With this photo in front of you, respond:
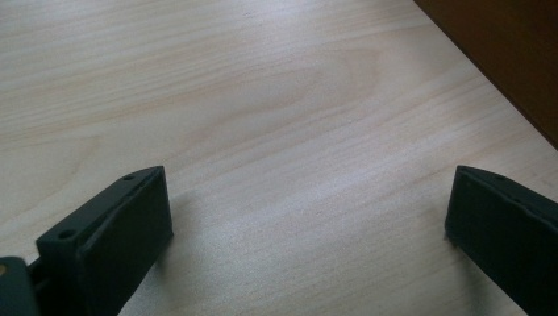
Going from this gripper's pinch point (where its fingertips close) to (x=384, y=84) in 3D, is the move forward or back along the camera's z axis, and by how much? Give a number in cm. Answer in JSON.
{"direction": "forward", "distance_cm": 2.1}

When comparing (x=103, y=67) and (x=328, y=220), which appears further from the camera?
(x=103, y=67)

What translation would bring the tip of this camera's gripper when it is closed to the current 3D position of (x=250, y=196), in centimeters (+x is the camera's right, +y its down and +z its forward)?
(-2.1, 0.7, -0.3)

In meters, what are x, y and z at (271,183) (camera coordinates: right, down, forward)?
(-0.003, 0.010, 0.112)

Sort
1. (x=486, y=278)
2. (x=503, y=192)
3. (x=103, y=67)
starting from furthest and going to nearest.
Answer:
(x=103, y=67), (x=486, y=278), (x=503, y=192)

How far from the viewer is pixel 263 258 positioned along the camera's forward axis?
10.1 cm

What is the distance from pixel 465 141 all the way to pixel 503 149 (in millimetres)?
16

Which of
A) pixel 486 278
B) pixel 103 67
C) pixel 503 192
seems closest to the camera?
pixel 503 192

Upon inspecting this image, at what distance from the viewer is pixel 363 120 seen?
12.6 cm

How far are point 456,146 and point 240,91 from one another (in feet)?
0.318

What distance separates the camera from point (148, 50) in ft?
0.463

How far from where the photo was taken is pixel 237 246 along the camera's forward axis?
4.03 inches

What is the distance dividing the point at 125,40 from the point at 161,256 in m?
0.111

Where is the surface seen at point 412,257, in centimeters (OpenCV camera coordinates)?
(4.8, 3.5, 10.1)

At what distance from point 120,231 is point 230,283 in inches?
1.87

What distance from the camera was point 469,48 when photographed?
141mm

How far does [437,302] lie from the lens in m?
0.095

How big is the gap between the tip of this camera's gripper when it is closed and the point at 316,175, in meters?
0.005

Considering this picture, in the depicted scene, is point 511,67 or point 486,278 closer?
point 486,278

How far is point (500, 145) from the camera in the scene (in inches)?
4.75

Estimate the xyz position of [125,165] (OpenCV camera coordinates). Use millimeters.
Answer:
(-62, 3, 115)

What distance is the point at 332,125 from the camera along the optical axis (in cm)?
12.4

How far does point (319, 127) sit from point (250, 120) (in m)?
0.030

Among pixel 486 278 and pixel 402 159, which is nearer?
pixel 486 278

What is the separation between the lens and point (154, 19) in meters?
0.151

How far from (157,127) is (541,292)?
0.131 meters

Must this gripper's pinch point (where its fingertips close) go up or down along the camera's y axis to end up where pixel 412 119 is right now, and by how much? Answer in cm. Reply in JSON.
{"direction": "up", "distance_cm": 2.5}
